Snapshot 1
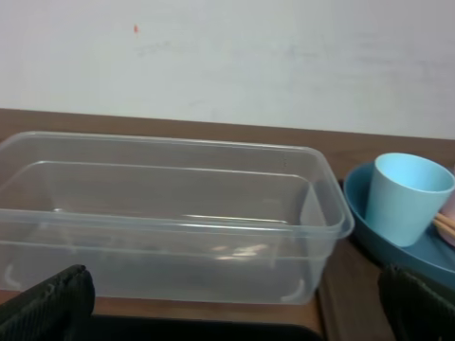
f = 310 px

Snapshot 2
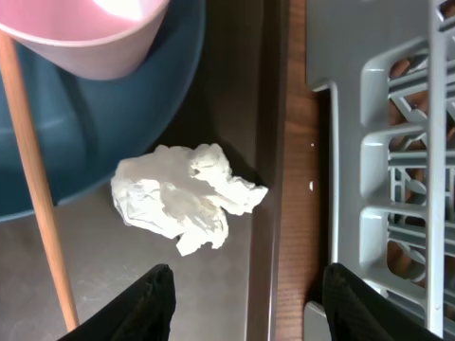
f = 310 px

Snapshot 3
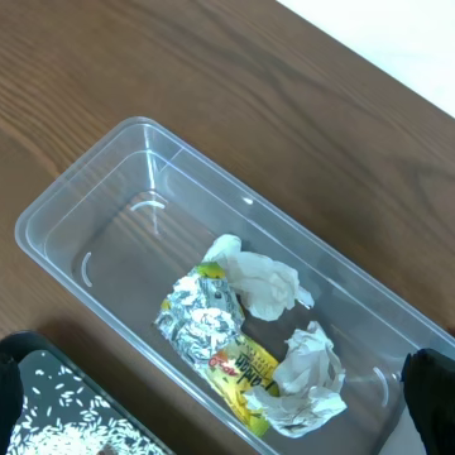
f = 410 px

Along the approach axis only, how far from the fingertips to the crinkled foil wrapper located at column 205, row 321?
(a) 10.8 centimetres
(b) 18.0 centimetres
b
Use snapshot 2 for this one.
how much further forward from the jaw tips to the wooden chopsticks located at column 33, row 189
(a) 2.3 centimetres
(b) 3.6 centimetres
b
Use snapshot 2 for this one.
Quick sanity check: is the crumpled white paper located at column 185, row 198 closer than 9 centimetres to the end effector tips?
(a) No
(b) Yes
b
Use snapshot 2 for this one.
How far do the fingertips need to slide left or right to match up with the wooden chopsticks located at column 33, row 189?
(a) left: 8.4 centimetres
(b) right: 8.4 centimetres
a
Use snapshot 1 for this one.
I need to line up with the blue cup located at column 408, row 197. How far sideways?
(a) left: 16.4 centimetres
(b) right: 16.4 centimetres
b
